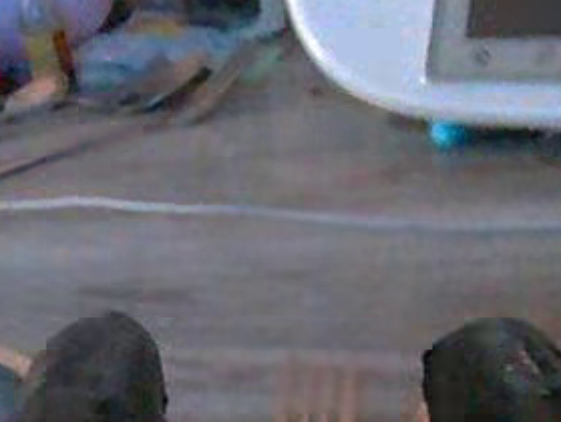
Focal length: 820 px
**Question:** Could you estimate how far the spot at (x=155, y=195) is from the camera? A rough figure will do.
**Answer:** ~34 cm.

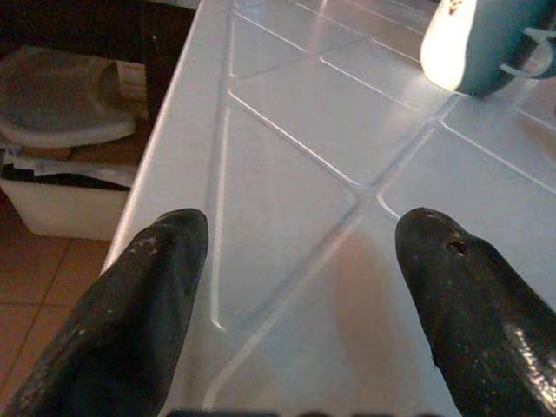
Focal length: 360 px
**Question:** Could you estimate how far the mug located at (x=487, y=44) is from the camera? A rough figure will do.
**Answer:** ~25 cm.

